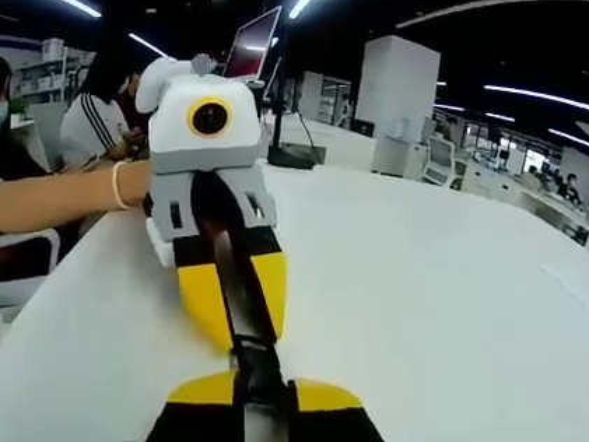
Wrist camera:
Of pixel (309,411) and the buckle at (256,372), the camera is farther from the buckle at (256,372).
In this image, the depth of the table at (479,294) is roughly 25.0cm.
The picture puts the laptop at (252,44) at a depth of 80.0cm.
